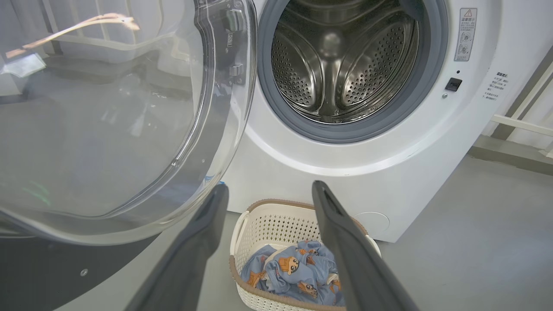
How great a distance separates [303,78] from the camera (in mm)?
641

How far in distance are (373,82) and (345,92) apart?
0.081 meters

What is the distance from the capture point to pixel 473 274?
53.5 centimetres

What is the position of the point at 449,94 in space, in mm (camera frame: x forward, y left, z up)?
(362, -302, 96)

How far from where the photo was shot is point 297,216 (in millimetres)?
517

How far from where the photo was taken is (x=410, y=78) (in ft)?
1.238

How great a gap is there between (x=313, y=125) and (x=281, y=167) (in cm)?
11.6

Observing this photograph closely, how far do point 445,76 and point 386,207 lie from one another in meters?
0.304

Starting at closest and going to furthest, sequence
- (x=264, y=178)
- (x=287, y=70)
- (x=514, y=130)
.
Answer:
(x=264, y=178) < (x=287, y=70) < (x=514, y=130)

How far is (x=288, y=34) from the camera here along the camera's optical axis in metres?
0.547

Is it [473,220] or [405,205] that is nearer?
[405,205]

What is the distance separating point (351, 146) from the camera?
1.467 ft

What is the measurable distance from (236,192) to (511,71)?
57.3 centimetres

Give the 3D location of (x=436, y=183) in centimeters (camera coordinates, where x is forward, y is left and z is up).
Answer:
(44.9, -34.3, -7.3)

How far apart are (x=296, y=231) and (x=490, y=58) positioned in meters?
0.498

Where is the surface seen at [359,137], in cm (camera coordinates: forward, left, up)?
(43.4, -17.0, 2.5)

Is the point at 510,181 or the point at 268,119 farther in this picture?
the point at 510,181

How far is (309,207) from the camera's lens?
502 mm

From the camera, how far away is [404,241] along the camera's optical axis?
597 millimetres

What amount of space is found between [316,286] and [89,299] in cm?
43.8

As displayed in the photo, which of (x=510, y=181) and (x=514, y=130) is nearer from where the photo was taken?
(x=510, y=181)

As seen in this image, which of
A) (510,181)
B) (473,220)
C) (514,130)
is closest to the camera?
(473,220)

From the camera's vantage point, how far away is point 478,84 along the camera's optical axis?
0.336 metres
